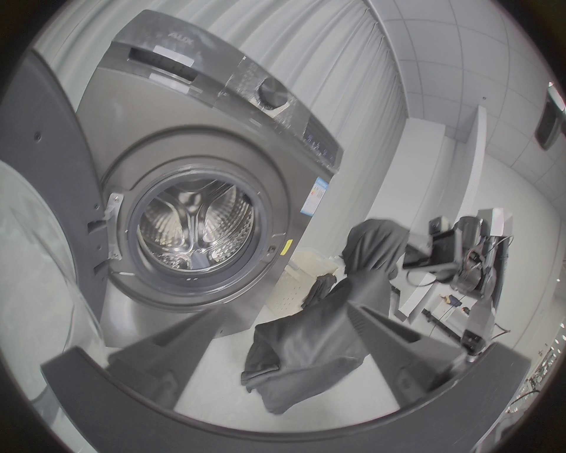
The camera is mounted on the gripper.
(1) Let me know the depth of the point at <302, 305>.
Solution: 686 mm.
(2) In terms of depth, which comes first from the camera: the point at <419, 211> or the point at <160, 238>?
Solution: The point at <160, 238>.
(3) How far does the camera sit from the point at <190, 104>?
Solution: 176 mm.
